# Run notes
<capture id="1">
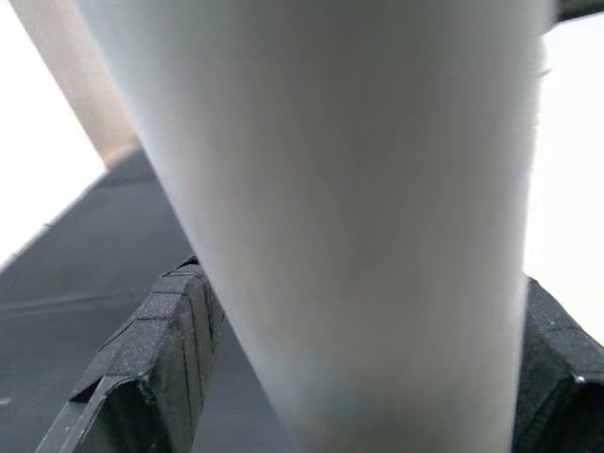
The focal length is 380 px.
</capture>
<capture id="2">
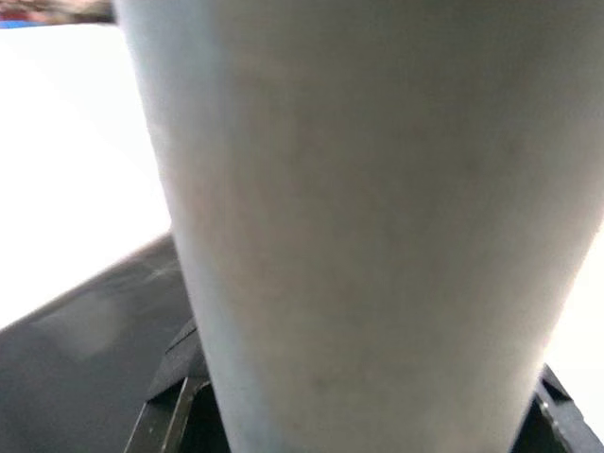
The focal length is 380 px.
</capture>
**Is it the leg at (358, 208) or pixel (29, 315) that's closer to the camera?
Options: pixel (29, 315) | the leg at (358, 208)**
the leg at (358, 208)

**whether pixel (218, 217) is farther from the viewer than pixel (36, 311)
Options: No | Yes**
No

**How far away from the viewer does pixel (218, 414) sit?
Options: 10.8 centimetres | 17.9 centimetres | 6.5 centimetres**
6.5 centimetres

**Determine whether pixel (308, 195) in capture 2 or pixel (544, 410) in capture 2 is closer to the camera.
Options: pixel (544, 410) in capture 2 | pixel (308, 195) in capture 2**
pixel (308, 195) in capture 2

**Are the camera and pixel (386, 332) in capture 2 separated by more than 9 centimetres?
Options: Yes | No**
No

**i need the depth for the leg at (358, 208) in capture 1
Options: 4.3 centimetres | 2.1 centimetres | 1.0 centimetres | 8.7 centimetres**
4.3 centimetres

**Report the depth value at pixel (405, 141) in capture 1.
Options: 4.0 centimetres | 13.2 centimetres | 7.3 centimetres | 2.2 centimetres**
4.0 centimetres

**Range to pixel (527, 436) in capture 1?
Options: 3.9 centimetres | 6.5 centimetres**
6.5 centimetres

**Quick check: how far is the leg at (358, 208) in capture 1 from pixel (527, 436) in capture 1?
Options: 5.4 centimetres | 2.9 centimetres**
5.4 centimetres

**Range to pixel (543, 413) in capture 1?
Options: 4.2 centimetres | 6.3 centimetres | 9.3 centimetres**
6.3 centimetres

